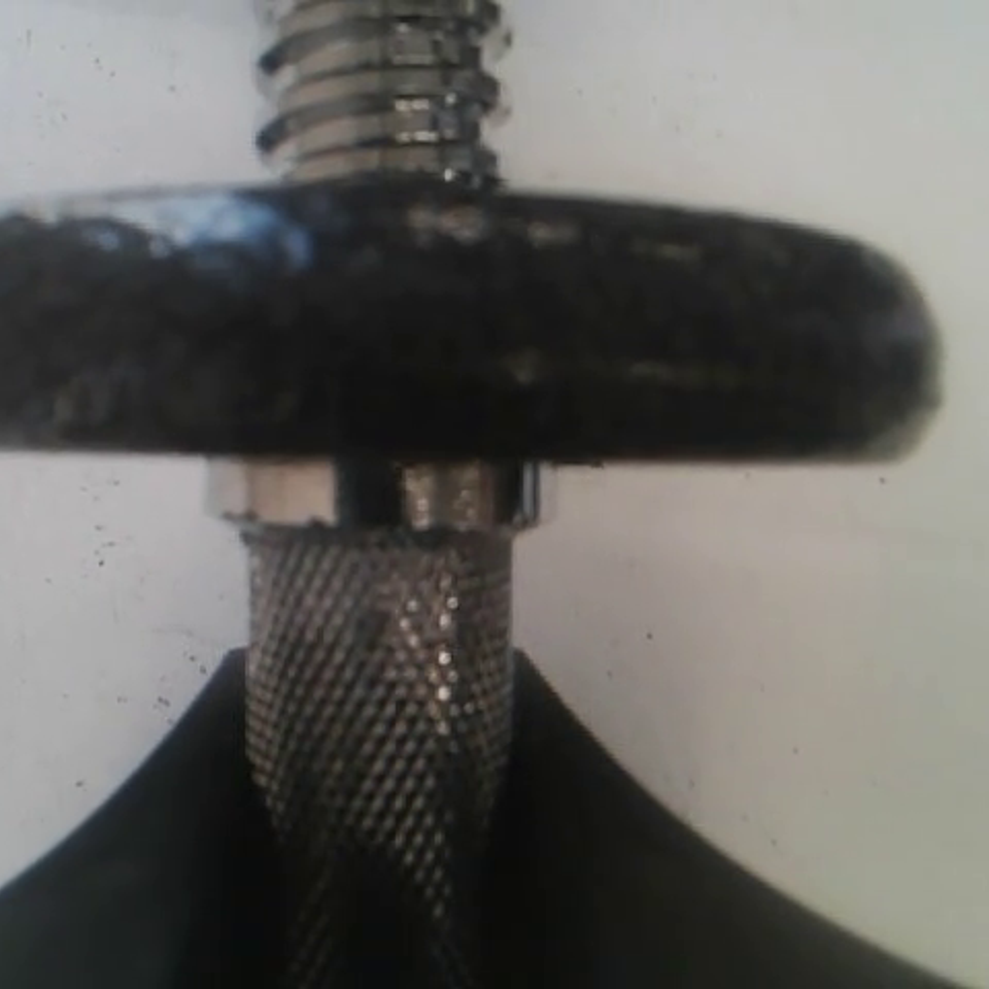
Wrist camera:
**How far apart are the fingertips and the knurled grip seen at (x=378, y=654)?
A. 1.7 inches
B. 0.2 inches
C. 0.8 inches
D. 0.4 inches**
A. 1.7 inches

